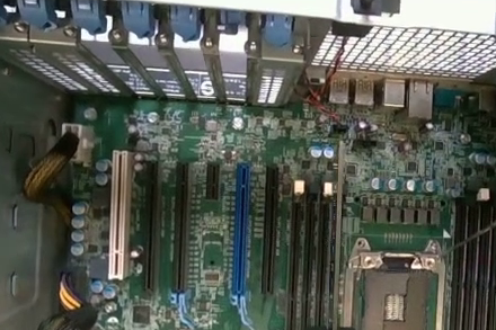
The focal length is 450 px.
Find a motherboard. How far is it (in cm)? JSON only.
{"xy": [236, 229], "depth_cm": 30.8}
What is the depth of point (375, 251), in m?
0.327
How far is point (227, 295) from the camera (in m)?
0.317
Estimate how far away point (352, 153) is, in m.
0.325
